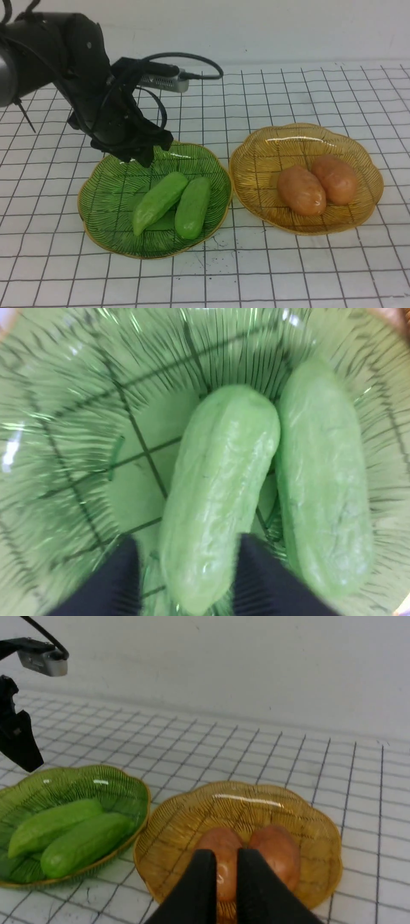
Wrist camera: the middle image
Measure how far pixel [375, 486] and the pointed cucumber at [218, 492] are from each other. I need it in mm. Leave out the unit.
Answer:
99
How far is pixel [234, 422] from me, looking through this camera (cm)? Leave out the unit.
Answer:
18.4
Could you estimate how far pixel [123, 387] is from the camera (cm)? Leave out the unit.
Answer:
21.1
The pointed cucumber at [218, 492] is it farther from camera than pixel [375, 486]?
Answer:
no
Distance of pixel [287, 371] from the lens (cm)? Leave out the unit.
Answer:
22.3
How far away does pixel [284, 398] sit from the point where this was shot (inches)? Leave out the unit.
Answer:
8.2
